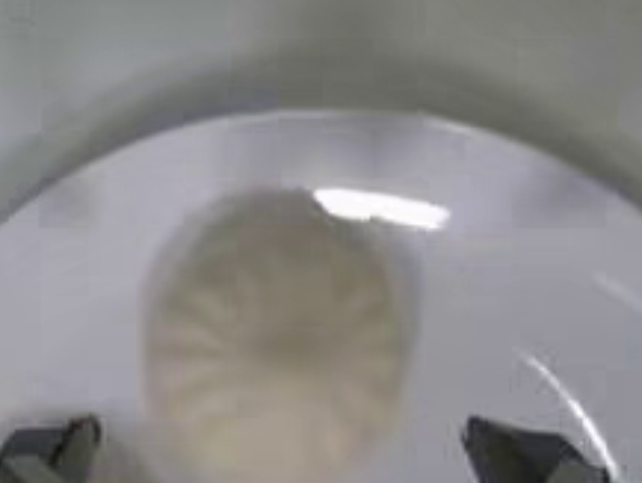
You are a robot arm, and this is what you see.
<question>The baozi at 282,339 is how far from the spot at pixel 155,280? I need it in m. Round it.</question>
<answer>0.05 m</answer>
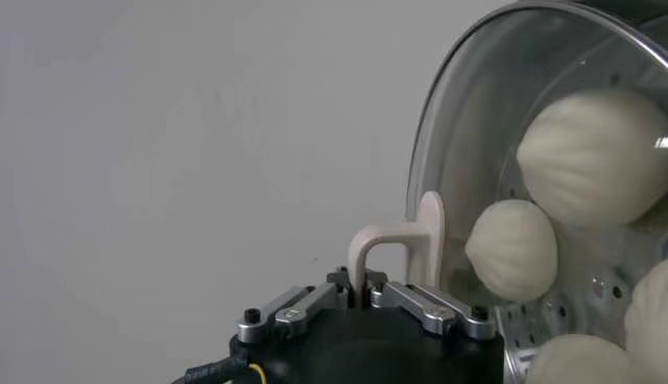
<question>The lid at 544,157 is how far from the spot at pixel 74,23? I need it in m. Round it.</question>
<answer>0.58 m</answer>
